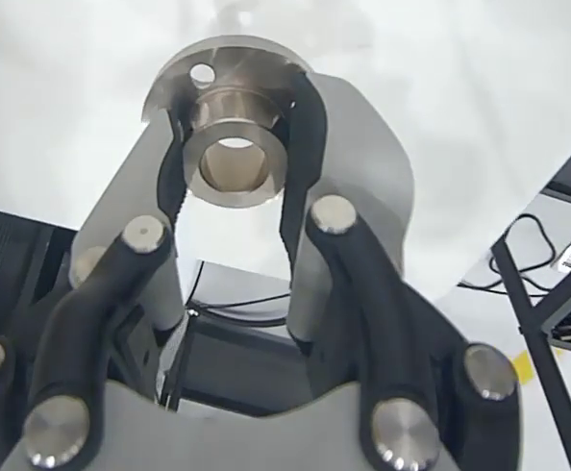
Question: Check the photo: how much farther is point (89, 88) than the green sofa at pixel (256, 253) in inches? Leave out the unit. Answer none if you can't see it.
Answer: none

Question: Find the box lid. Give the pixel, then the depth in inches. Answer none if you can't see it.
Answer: none

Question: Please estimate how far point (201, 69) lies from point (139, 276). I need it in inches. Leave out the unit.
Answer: 2.3

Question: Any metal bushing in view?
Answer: yes

